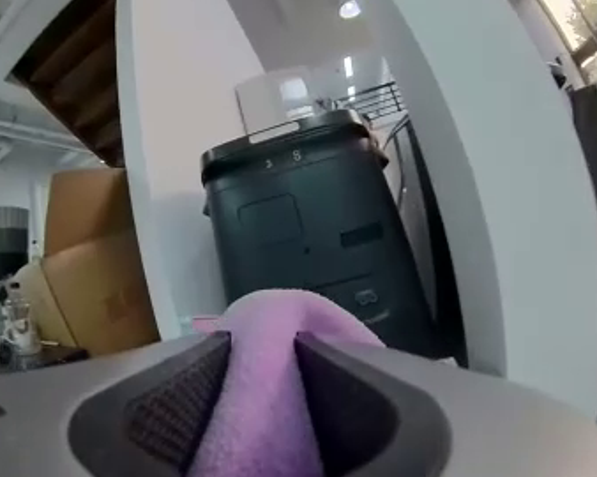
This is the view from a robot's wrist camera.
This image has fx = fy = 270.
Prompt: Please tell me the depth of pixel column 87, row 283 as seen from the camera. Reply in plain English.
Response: I'd say 0.677m.

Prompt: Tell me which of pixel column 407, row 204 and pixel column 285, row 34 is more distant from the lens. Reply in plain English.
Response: It would be pixel column 285, row 34.

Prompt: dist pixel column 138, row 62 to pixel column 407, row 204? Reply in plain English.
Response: Roughly 1.142m.

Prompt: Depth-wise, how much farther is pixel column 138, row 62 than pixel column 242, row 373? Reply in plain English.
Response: 0.641m farther.

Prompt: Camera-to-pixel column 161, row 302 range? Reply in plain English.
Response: I'd say 0.760m.

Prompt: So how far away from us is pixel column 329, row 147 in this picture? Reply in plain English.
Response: It's roughly 0.676m from the lens.

